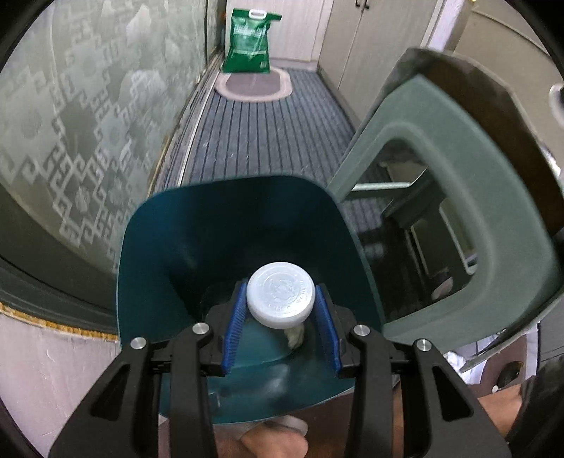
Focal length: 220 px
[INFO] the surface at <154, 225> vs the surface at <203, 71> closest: The surface at <154, 225>
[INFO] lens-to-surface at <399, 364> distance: 62 millimeters
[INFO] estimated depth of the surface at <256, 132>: 689 millimeters
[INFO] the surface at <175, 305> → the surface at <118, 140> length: 259 millimeters
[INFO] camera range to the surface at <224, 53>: 974 millimeters
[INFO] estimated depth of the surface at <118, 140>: 228 millimeters
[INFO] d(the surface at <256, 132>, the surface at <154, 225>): 586 millimeters
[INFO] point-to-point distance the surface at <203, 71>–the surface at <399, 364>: 976 millimeters
